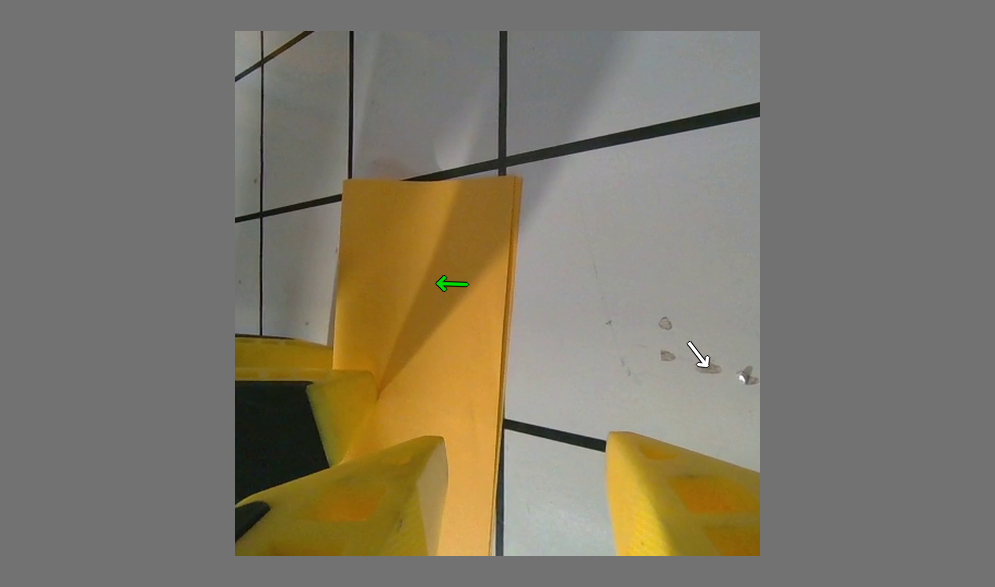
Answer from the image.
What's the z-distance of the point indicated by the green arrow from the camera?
Approximately 0.185 metres
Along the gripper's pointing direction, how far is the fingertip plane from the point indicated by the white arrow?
Approximately 0.034 metres
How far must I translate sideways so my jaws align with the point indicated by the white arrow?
0.053 metres right
